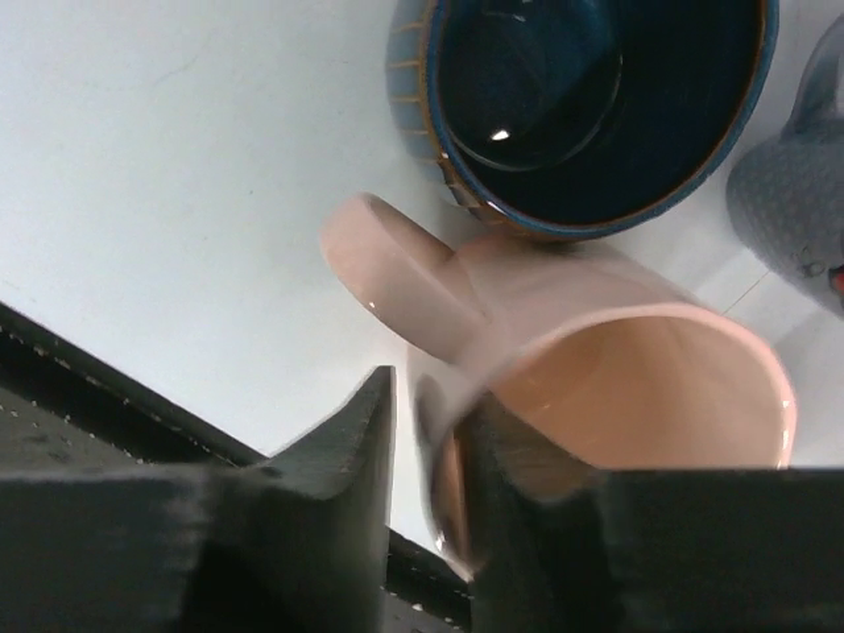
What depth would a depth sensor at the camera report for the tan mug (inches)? Somewhere near 6.8 inches.
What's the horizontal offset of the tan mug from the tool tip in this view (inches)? I'd say 2.9 inches right.
